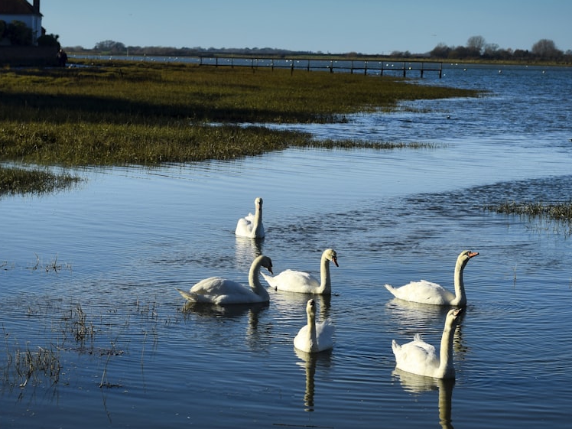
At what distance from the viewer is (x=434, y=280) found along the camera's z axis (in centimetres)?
1388

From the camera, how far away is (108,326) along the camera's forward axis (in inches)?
424

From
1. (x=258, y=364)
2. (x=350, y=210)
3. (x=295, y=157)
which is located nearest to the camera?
(x=258, y=364)

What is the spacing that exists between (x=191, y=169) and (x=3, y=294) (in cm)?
1325

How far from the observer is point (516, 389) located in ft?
29.9

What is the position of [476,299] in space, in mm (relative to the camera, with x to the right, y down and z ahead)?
(2575, 1145, 12788)

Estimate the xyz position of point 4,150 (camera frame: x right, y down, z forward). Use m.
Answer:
(-7.51, -1.71, 25.38)

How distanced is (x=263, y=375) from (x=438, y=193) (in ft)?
45.6

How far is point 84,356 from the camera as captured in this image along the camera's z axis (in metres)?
9.62

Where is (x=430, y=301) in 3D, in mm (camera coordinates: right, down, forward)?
(1869, 1130, 12297)

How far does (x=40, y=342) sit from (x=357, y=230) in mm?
8450

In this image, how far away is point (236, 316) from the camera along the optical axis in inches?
465

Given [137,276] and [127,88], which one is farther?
[127,88]

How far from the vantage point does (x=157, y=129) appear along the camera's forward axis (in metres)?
31.0

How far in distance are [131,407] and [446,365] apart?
10.2 feet

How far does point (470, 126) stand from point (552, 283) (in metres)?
33.4

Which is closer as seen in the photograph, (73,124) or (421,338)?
(421,338)

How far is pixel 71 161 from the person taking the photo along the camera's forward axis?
25235mm

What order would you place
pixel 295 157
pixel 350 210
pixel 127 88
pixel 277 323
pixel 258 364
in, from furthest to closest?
pixel 127 88 → pixel 295 157 → pixel 350 210 → pixel 277 323 → pixel 258 364

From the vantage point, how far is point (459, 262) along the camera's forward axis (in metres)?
12.3

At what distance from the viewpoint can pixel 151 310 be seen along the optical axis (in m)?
11.6

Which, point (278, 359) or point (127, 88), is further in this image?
point (127, 88)

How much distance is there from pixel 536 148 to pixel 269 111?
14566 mm
